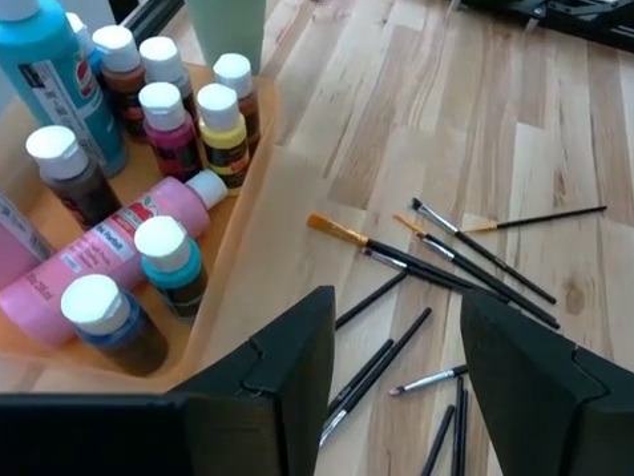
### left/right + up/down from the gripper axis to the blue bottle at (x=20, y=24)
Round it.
The offset is 21 centimeters left and 9 centimeters up.

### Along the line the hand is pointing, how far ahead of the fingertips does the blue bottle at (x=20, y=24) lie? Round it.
18 centimeters from the fingertips.

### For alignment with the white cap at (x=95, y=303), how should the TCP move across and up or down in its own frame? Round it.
Aligning the claw with the white cap at (x=95, y=303) in the gripper's own frame takes 15 centimeters left and 5 centimeters down.

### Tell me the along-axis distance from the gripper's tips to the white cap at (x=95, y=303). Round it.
It's 9 centimeters.

